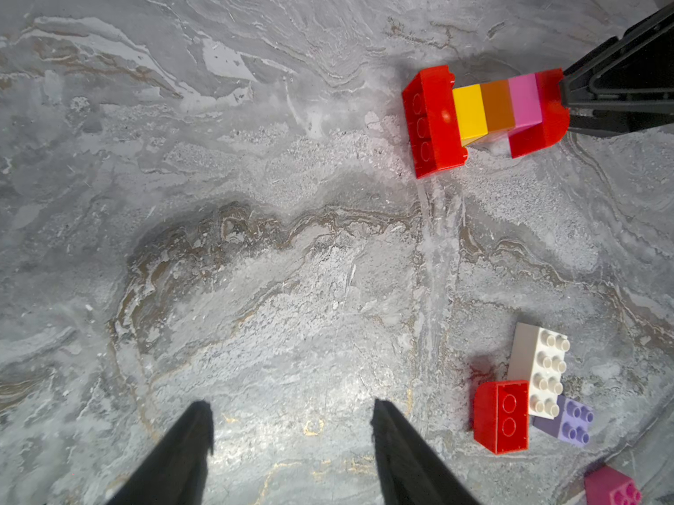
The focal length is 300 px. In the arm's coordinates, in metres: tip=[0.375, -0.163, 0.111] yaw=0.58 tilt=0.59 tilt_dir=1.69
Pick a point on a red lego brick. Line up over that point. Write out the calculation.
Red lego brick: at (502, 422)
Spot straight below the gripper: (249, 343)
Gap right in the picture ≈ 0.185 m
Gap up in the picture ≈ -0.064 m
Picture right, in the arm's axes = (cos(yaw), sin(yaw)) = (cos(0.58), sin(0.58)) = (0.836, 0.548)
Picture up, in the arm's axes = (-sin(yaw), cos(yaw)) = (-0.548, 0.836)
Move = gap right × picture right + gap up × picture up = 0.185 × (0.836, 0.548) + (-0.064) × (-0.548, 0.836) = (0.190, 0.048) m
Target = tip + move = (0.375, -0.163) + (0.190, 0.048) = (0.565, -0.115) m
Distance to move = √(0.190² + 0.048²) = 0.196 m
Lined up before moving (within 0.02 m)? 0.196 ≥ 0.02, so no
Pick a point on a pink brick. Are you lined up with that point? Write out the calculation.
Pink brick: at (523, 85)
Spot straight below the gripper: (249, 343)
Gap right in the picture ≈ 0.180 m
Gap up in the picture ≈ 0.160 m
Picture right, in the arm's axes = (cos(yaw), sin(yaw)) = (cos(0.58), sin(0.58)) = (0.836, 0.548)
Picture up, in the arm's axes = (-sin(yaw), cos(yaw)) = (-0.548, 0.836)
Move = gap right × picture right + gap up × picture up = 0.180 × (0.836, 0.548) + 0.160 × (-0.548, 0.836) = (0.063, 0.232) m
Target = tip + move = (0.375, -0.163) + (0.063, 0.232) = (0.438, 0.069) m
Distance to move = √(0.063² + 0.232²) = 0.240 m
Lined up (within 0.02 m)? 0.240 ≥ 0.02, so no
